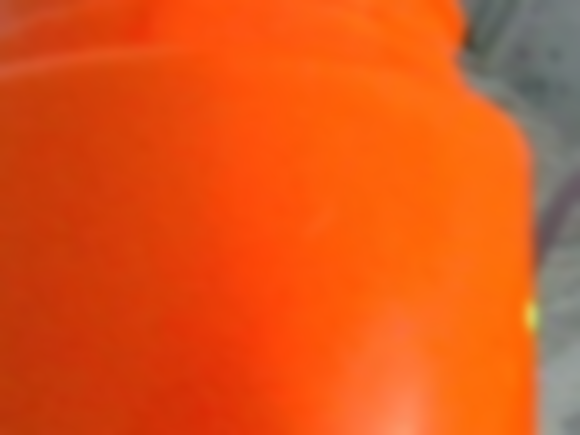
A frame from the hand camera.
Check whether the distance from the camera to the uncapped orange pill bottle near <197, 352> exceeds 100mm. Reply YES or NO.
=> NO.
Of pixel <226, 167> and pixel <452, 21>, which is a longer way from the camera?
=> As for pixel <226, 167> and pixel <452, 21>, the farther away is pixel <452, 21>.
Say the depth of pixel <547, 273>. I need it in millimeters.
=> Pixel <547, 273> sits 651mm from the camera.
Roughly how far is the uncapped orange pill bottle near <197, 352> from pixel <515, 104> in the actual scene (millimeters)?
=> A string stretched from the uncapped orange pill bottle near <197, 352> to pixel <515, 104> would measure 786mm.
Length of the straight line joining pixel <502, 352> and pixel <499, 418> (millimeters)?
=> Pixel <502, 352> and pixel <499, 418> are 5mm apart.
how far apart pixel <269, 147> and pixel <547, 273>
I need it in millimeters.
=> The Euclidean distance from pixel <269, 147> to pixel <547, 273> measures 624mm.
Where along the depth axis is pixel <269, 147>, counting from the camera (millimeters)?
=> Looking through the camera, pixel <269, 147> is about 56mm away.
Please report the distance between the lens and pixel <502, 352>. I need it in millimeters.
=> Pixel <502, 352> is at a depth of 64mm.
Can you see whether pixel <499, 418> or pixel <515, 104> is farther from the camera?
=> Of pixel <499, 418> and pixel <515, 104>, the one sitting further away is pixel <515, 104>.
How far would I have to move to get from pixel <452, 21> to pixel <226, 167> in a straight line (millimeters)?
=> The actual distance between pixel <452, 21> and pixel <226, 167> is close to 30mm.
